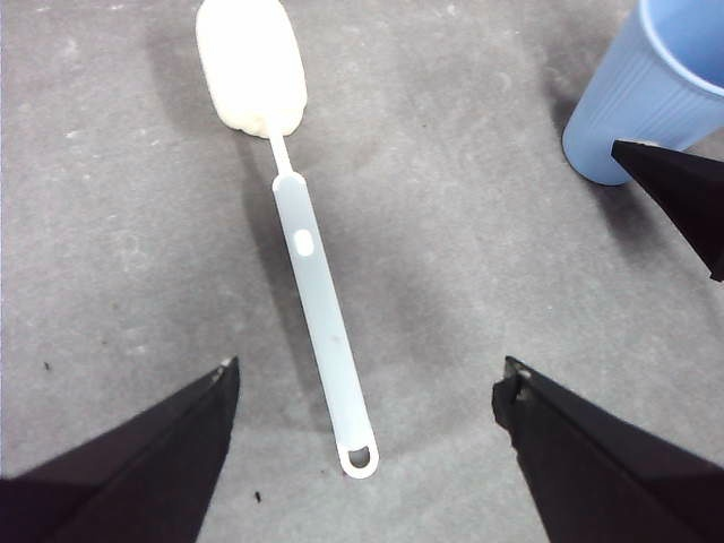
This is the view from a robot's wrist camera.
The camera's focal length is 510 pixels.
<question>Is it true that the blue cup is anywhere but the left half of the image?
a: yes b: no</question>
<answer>a</answer>
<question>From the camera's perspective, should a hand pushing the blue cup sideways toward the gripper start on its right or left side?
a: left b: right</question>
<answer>b</answer>
